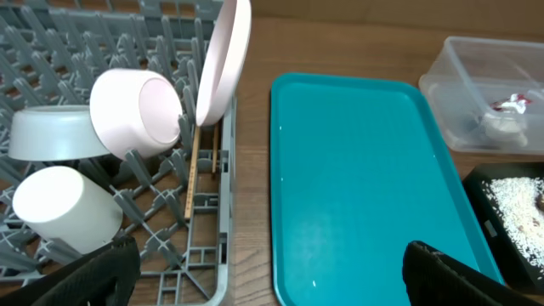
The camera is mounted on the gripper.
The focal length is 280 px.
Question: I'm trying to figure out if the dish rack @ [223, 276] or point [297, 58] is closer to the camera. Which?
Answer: The dish rack @ [223, 276], it seems.

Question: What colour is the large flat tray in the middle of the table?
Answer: Teal blue

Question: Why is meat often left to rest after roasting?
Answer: Resting lets the juices settle back through the meat, so fewer run out when it is cut.

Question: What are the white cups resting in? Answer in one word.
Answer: Rack

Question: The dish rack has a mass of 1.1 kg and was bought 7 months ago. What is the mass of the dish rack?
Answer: The dish rack has a mass of 1.1 kg.

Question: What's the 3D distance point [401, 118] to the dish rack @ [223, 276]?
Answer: Estimated: 0.427 m.

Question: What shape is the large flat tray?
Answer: It is a rectangle with rounded corners.

